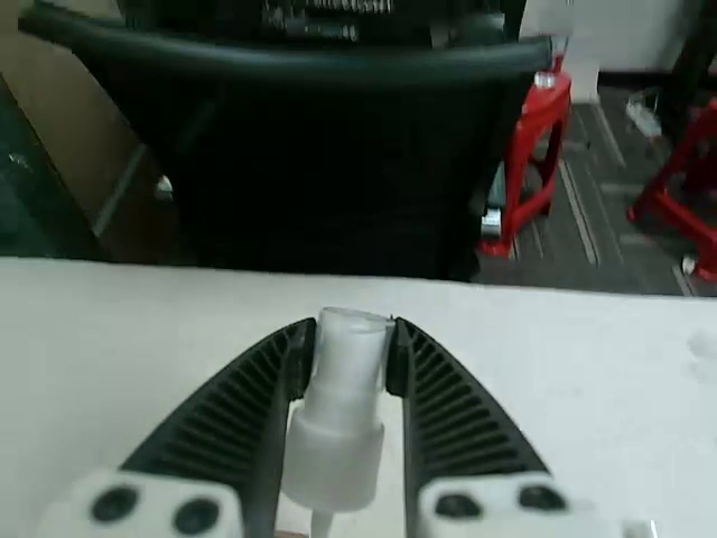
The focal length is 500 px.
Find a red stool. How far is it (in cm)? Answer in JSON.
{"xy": [546, 109], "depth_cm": 113.4}
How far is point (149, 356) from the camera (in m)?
0.456
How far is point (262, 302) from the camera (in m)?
0.494
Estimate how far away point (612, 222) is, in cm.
150.0
